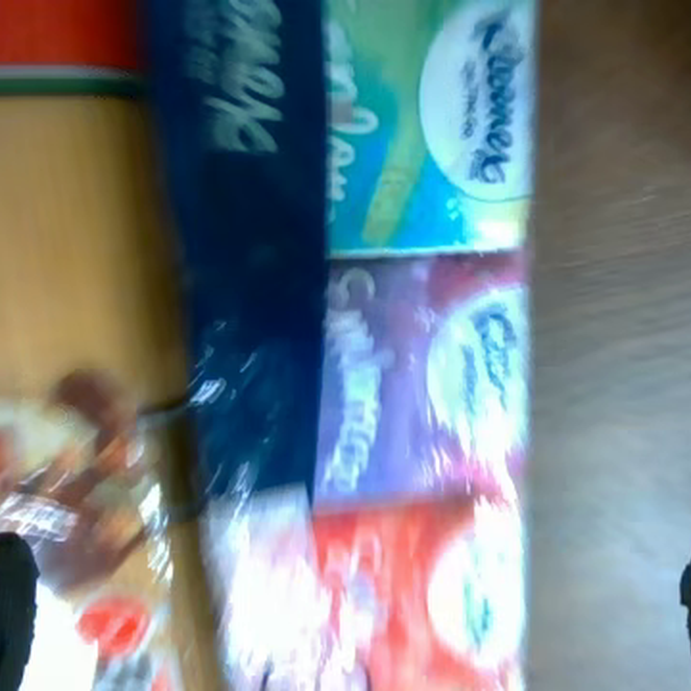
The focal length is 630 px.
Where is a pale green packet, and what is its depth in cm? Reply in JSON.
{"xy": [430, 58], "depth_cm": 11.4}
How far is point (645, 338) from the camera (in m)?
0.202
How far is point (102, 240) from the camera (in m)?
0.138
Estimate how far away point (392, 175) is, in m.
0.119
